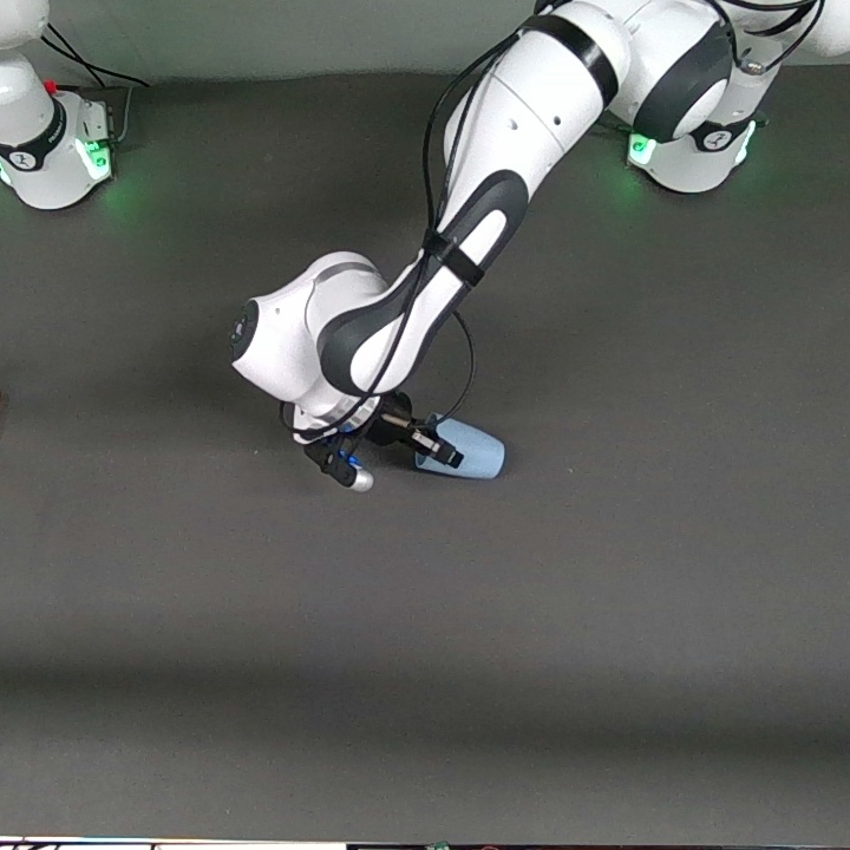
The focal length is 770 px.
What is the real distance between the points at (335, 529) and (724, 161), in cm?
81.4
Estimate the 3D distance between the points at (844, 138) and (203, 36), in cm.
106.3
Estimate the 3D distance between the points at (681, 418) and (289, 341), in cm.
61.7
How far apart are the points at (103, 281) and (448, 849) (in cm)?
93.9
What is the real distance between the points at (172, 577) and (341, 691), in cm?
27.3
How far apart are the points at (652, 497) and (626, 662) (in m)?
0.226
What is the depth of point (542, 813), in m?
0.929
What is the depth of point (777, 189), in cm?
122.1
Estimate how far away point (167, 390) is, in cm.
114.9
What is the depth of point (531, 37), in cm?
69.2
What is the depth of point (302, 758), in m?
0.963
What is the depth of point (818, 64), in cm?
130.7
